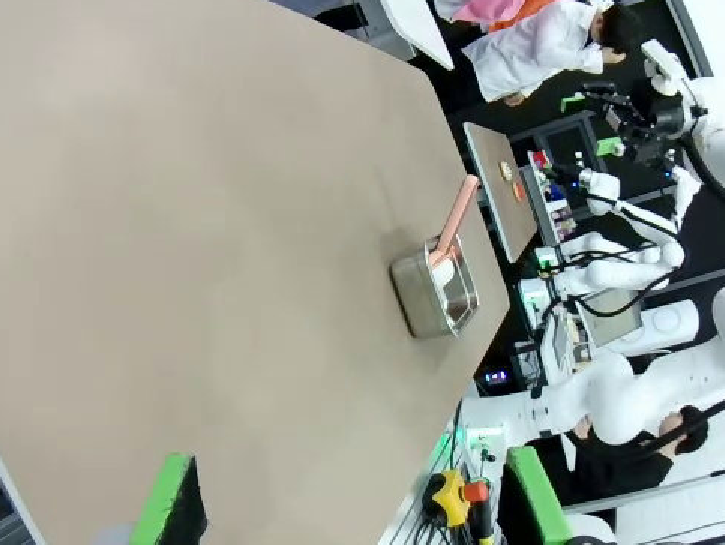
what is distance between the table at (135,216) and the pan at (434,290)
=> 39.7 centimetres
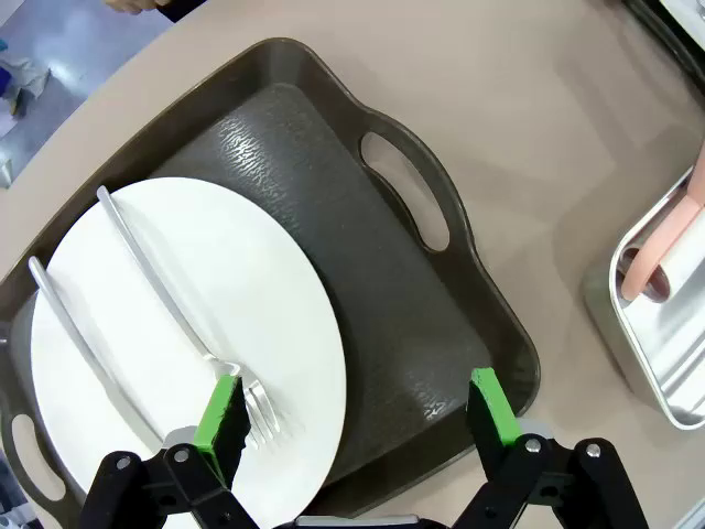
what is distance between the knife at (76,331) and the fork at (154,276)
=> 8.7 centimetres
